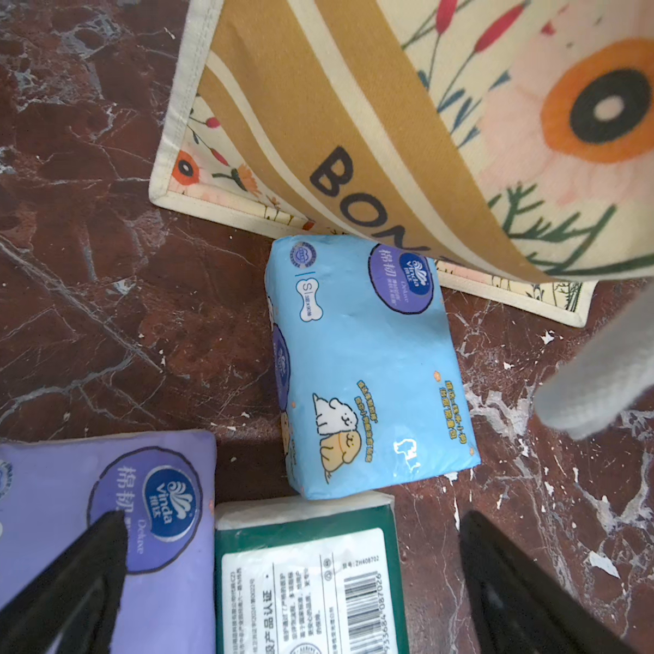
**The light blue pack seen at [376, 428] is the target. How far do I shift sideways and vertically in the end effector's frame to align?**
Right by 4.1 cm, down by 4.0 cm

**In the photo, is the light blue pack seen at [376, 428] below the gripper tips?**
No

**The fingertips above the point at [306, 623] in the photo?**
Yes

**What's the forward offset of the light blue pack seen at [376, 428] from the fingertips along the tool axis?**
~8.3 cm

